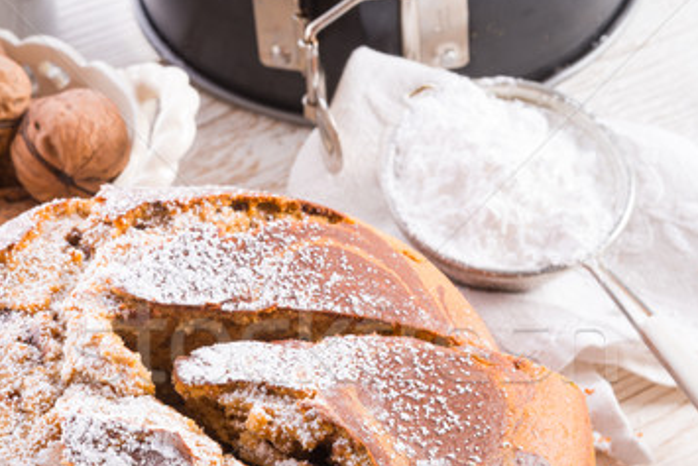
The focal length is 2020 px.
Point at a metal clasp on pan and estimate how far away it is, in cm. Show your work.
Position in the image: (301, 34)
Edge pixels: (258, 44), (468, 14)
Size in the image = √((468 - 258)² + (44 - 14)²) = 212 px
Physical size ≈ 6.9 cm
Distance from the camera = focal length · physical size / size in the image = 2020 · 6.9 / 212 = 65.7 cm
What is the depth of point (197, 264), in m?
0.511
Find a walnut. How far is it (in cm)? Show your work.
Position in the image: (69, 144)
Edge pixels: (16, 175), (120, 116)
Size in the image = √((120 - 16)² + (175 - 116)²) = 120 px
Physical size ≈ 3.6 cm
Distance from the camera = focal length · physical size / size in the image = 2020 · 3.6 / 120 = 60.6 cm
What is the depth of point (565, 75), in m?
0.699
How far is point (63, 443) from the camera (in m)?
0.480
